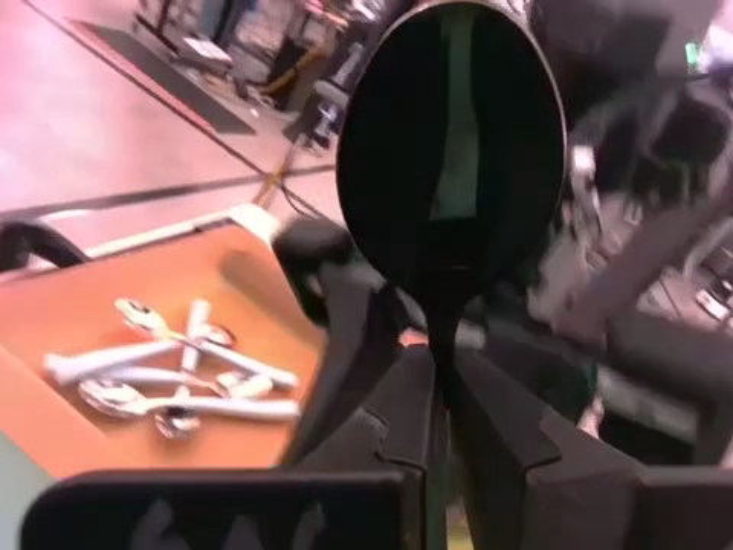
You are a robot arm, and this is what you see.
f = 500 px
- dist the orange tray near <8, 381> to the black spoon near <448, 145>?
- 28.8 cm.
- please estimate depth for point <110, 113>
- 270.0 cm.
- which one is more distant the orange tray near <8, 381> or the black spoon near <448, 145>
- The orange tray.
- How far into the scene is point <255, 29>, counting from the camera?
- 440.4 cm.
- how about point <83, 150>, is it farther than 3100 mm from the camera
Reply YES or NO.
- NO.
